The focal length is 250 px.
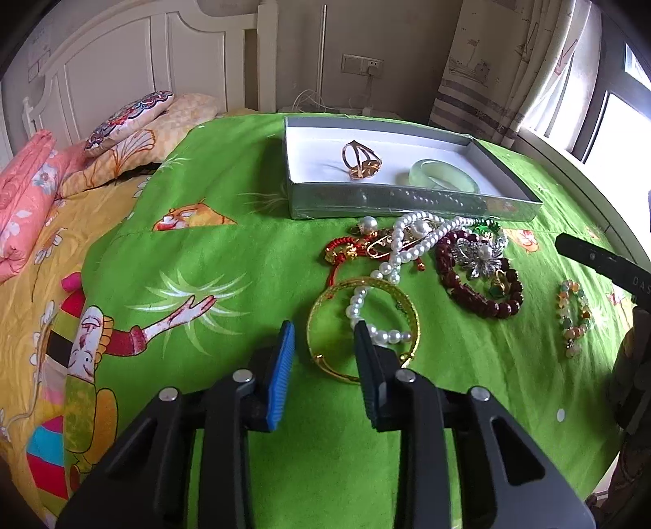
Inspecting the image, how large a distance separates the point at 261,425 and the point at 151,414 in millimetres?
35

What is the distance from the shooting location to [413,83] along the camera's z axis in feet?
2.705

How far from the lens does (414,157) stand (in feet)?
0.922

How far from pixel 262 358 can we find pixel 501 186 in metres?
0.350

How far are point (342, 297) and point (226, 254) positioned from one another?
0.081 metres

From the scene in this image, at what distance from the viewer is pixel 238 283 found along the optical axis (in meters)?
0.147

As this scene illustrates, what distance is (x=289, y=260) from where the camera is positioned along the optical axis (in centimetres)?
16.1

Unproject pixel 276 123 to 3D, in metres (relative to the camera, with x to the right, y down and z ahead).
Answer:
(-0.073, -0.215, 0.326)

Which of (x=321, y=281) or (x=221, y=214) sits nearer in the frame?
(x=321, y=281)

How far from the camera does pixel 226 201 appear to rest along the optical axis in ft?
0.641

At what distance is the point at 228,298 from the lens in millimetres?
140

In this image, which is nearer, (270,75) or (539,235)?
(539,235)

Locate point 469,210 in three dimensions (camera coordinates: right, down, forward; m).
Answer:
(0.135, -0.053, 0.201)

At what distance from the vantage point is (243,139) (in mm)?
285

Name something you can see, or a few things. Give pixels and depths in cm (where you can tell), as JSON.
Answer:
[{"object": "pearl necklace", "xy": [411, 240]}, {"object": "curtain", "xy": [488, 69]}, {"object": "jade bangle", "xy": [444, 177]}, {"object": "dark red bead bracelet", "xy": [468, 293]}, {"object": "grey box", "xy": [407, 200], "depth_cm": 18.4}, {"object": "coloured bead bracelet", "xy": [574, 313]}]

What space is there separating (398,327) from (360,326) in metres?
0.038

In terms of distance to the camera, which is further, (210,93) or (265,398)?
(210,93)

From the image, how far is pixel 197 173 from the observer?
22.8 centimetres
